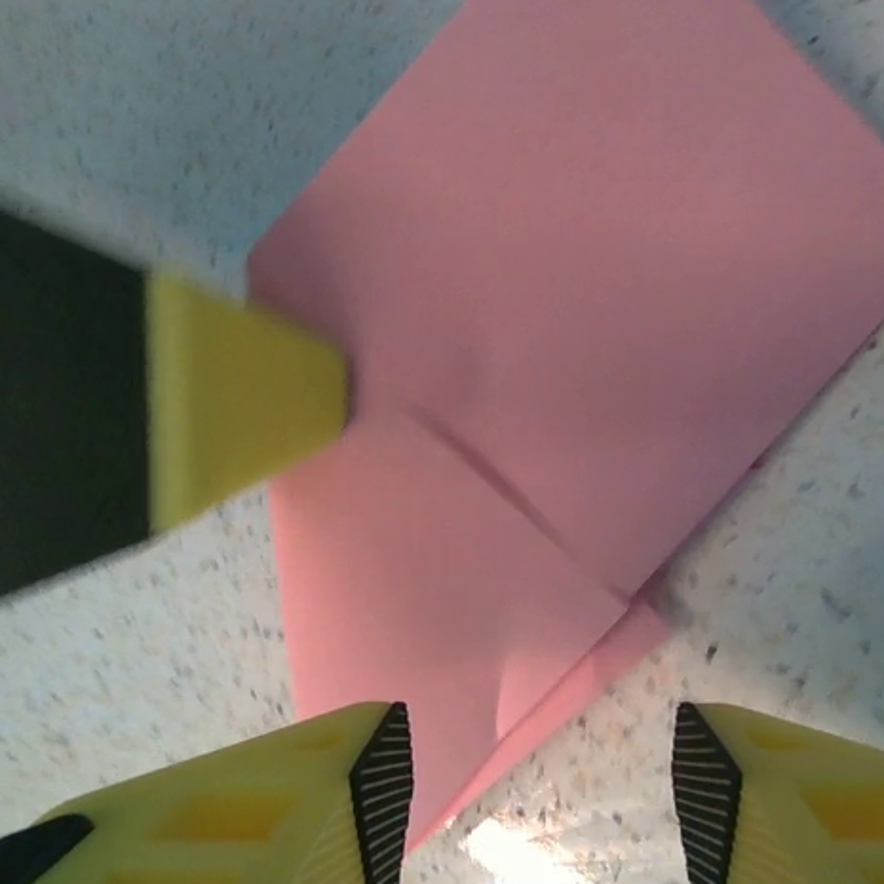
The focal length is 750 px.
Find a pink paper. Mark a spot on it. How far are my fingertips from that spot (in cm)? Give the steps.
Where the fingertips would meet: at (542, 740), depth ≈ 9.3 cm
Pink paper: at (607, 238), depth ≈ 14.2 cm
Ahead = object depth - fingertip depth = 14.2 - 9.3 = 4.9 cm
Right of the fingertips ≈ 1.3 cm
Down from the fingertips ≈ -7.8 cm
Total distance = √(ahead² + right² + down²) = √(4.9² + 1.3² + (-7.8)²) = 9.3 cm
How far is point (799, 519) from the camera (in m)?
0.150
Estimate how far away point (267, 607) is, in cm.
20.5
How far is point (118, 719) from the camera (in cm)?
22.3
